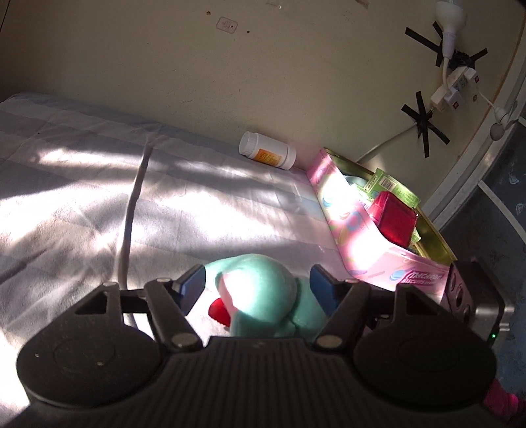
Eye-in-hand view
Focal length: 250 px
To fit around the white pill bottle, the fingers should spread two inches.
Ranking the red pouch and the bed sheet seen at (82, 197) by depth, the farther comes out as the red pouch.
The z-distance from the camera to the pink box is twelve inches.
